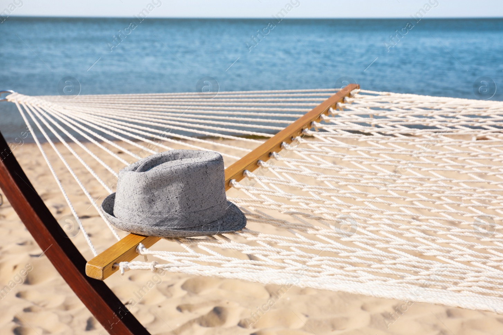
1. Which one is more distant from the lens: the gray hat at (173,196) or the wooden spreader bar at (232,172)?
wooden spreader bar
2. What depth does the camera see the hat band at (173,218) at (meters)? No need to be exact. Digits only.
0.93
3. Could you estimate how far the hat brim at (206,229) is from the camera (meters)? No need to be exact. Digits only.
0.96
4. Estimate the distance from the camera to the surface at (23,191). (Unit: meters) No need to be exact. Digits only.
1.06
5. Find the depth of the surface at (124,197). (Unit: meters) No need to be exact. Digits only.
0.94
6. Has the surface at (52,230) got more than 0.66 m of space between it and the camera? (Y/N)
Y
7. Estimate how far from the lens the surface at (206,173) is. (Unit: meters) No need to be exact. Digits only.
0.95
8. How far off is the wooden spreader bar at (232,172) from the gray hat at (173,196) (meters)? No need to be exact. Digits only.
0.33
